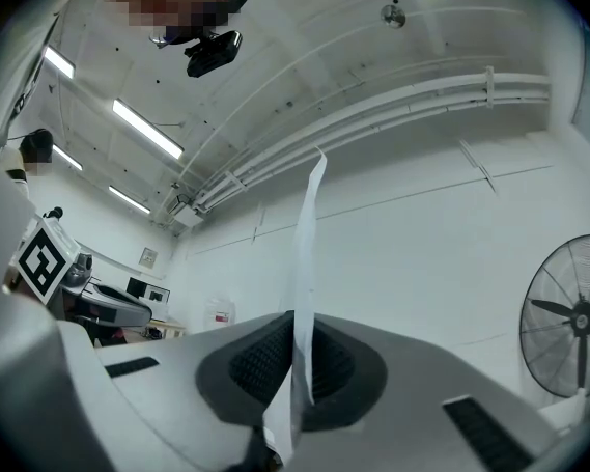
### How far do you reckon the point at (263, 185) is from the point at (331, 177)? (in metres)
about 1.44 meters

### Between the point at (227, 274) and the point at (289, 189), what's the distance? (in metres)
about 1.52 meters

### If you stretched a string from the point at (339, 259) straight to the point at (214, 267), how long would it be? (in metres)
about 2.16 meters

